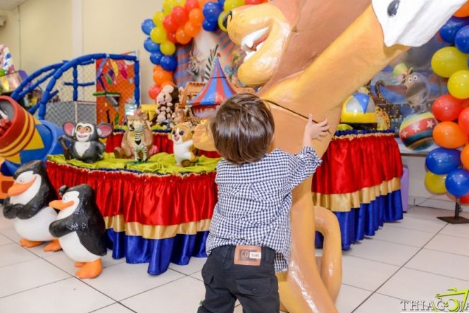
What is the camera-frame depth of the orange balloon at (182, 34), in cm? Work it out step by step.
Edges: (176, 31), (187, 43)
True size across the view: about 23.3 cm
Size in the image = sqrt((187 - 176)^2 + (43 - 31)^2) = 16 px
Focal length: about 360 px
Depth = focal length * true size / size in the image = 360 * 23.3 / 16 = 524.2 cm
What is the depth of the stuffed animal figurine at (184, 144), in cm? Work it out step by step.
Edges: (182, 121), (185, 166)
True size across the view: about 30.1 cm
Size in the image = sqrt((185 - 182)^2 + (166 - 121)^2) = 45 px
Depth = focal length * true size / size in the image = 360 * 30.1 / 45 = 240.8 cm
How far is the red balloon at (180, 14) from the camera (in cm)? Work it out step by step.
Edges: (179, 6), (179, 25)
True size across the view: about 25.8 cm
Size in the image = 25 - 6 = 19 px
Depth = focal length * true size / size in the image = 360 * 25.8 / 19 = 488.8 cm
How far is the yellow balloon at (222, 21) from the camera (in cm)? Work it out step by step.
Edges: (224, 11), (222, 31)
True size across the view: about 23.6 cm
Size in the image = sqrt((224 - 222)^2 + (31 - 11)^2) = 20 px
Depth = focal length * true size / size in the image = 360 * 23.6 / 20 = 424.8 cm
